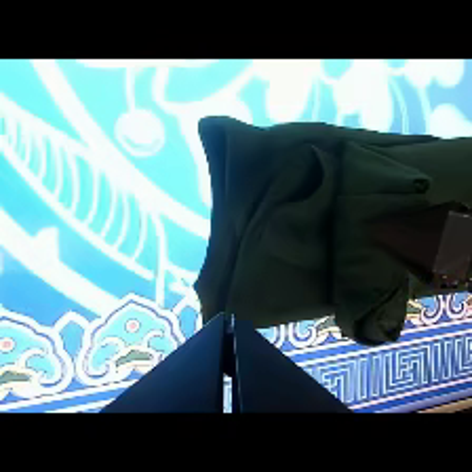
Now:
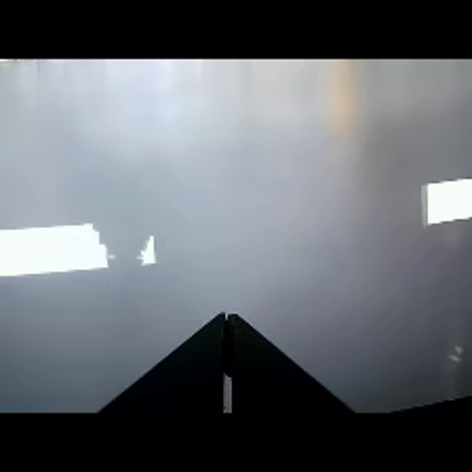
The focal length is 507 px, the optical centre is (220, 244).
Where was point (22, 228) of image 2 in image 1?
out of view
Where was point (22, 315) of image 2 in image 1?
out of view
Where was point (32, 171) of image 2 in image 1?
out of view
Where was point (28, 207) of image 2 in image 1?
out of view
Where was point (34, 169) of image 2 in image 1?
out of view
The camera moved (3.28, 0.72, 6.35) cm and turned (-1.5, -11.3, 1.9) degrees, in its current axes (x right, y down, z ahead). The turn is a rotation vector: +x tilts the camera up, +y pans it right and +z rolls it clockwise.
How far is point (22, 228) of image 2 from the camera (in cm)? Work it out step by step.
Match in image 1: out of view, so can't triangulate
Depth by eye: about 36.0 cm
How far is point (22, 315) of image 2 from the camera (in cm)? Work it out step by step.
Match in image 1: out of view, so can't triangulate
Depth by eye: about 37.4 cm
